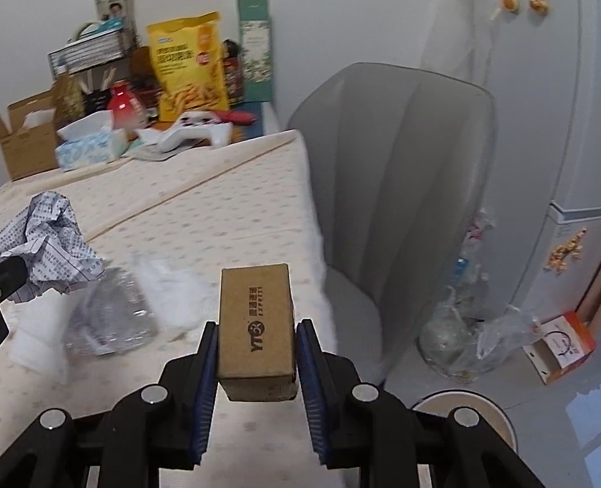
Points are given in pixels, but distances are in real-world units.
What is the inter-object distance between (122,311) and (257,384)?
0.658ft

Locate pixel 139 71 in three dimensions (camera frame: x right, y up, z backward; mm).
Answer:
(-476, 533, -863)

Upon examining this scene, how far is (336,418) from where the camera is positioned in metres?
0.074

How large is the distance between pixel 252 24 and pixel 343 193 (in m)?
0.581

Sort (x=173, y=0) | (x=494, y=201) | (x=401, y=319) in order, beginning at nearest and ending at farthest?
(x=401, y=319)
(x=173, y=0)
(x=494, y=201)

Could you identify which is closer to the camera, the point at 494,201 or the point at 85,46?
the point at 85,46

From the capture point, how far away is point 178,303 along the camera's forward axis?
268 mm

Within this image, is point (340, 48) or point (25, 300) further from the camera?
point (340, 48)

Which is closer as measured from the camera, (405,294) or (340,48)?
(405,294)

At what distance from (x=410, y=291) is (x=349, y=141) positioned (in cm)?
33.3

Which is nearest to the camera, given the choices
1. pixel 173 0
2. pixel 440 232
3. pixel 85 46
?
pixel 440 232

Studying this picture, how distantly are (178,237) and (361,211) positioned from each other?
42.4 centimetres

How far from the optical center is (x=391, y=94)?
623 mm

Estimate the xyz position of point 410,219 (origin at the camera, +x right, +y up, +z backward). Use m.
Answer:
(0.198, 0.044, -0.596)

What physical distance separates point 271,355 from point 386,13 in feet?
3.822

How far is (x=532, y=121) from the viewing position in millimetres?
794

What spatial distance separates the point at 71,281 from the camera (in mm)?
166

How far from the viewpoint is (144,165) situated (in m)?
0.581

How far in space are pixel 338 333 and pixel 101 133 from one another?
2.045 feet

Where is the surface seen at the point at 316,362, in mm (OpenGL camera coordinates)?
(5, -33, -93)

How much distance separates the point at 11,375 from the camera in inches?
8.44

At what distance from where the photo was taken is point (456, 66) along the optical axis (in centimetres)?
98.8

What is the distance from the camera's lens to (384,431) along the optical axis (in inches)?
2.57
